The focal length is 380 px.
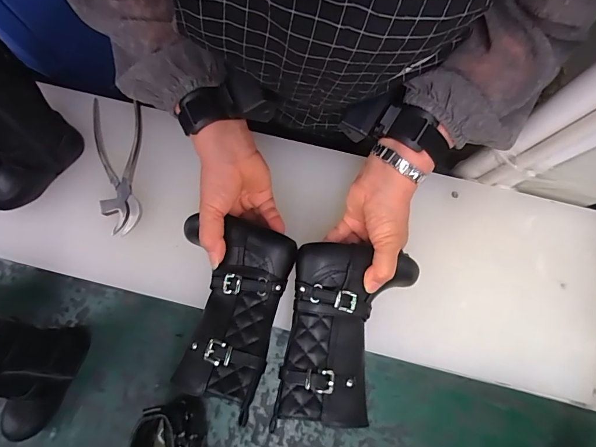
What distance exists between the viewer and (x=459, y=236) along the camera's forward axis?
0.49 meters

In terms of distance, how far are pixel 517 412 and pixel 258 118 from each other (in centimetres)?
47.7

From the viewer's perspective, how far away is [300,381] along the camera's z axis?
33.4 cm

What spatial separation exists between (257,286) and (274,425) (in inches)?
9.04

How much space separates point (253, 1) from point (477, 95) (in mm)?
207

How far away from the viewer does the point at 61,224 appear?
19.75 inches

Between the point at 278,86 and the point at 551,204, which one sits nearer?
the point at 278,86

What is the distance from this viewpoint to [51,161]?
459mm

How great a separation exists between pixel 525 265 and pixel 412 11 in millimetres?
385

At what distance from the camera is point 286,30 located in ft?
0.79

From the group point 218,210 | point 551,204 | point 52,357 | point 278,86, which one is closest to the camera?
point 278,86

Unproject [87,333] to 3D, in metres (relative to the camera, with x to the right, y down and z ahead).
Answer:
(-0.284, 0.147, 0.509)

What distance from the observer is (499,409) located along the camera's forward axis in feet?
1.59

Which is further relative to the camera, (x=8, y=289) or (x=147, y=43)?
(x=8, y=289)

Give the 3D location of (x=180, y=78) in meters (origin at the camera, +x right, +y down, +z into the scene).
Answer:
(-0.109, -0.135, 0.344)

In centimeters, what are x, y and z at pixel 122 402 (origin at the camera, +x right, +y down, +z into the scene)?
(-22.8, 23.3, 49.5)

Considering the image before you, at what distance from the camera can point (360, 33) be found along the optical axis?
0.23 m

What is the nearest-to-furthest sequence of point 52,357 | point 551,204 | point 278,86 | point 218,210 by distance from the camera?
1. point 278,86
2. point 218,210
3. point 52,357
4. point 551,204

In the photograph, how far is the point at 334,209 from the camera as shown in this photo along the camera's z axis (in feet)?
1.67

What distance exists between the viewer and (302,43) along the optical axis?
0.25m

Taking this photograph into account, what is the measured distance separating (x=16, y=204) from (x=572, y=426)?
0.75 metres

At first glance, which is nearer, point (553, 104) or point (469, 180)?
point (553, 104)

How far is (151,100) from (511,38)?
332 millimetres
